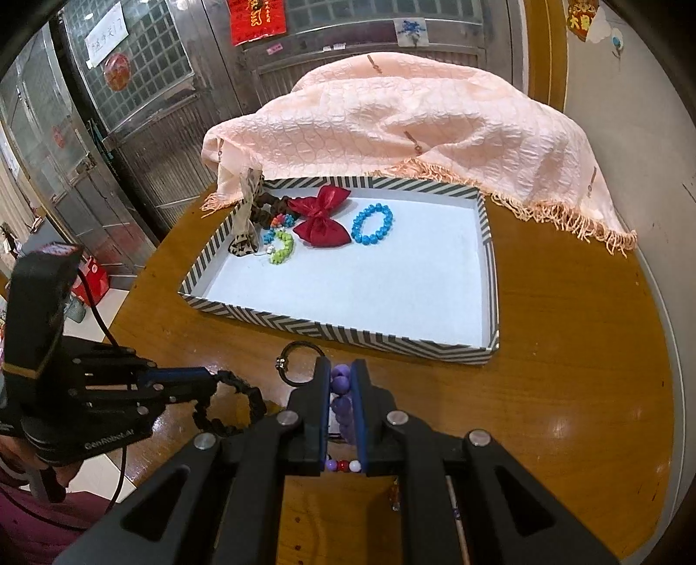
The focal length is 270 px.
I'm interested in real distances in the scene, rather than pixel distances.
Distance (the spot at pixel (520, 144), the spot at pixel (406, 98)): 23.9 centimetres
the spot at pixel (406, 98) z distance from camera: 38.4 centimetres
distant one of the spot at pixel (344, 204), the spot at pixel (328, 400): the spot at pixel (344, 204)
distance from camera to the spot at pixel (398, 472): 6.5 centimetres
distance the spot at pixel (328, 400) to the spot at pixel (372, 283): 19.4 centimetres
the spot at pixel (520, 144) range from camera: 25.5 centimetres
